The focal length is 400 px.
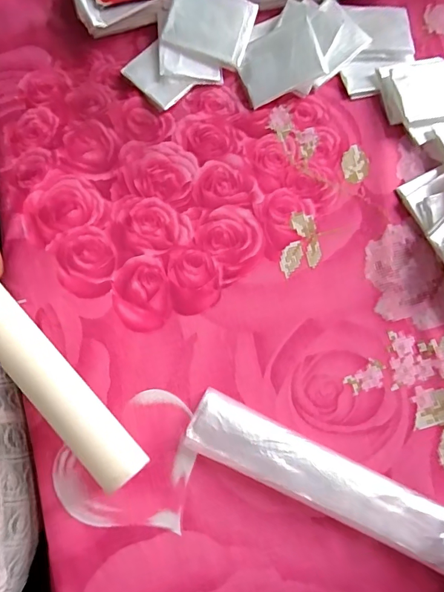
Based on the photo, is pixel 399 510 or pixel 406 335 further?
pixel 406 335

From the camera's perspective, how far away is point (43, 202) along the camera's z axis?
1.316 feet

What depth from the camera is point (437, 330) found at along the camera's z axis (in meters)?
0.384

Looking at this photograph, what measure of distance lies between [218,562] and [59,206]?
0.360m

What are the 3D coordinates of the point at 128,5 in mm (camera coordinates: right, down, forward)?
(-97, -296, 441)

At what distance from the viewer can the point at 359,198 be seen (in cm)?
42.5

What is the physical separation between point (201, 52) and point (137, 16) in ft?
0.271

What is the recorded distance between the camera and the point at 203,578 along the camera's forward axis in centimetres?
30.6

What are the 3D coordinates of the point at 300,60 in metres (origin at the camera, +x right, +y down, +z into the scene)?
(0.079, -0.236, 0.437)

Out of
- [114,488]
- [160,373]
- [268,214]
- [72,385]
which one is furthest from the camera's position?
[268,214]

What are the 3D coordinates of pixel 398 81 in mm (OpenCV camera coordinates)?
(180, -217, 442)

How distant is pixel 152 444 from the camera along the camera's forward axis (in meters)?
0.336

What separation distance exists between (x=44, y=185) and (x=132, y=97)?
13.4cm

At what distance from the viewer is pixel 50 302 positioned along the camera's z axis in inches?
14.70

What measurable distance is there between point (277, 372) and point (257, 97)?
28.6 cm

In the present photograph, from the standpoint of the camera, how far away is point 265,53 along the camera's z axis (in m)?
0.440

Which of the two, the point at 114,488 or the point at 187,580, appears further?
the point at 187,580

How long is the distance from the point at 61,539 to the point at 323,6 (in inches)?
22.85

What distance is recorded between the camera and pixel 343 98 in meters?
0.459

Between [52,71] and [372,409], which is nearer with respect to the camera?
[372,409]

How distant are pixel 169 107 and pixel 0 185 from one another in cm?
19.2

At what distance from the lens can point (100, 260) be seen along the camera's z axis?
1.267 feet

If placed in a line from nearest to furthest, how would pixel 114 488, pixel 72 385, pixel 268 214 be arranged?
pixel 114 488 < pixel 72 385 < pixel 268 214
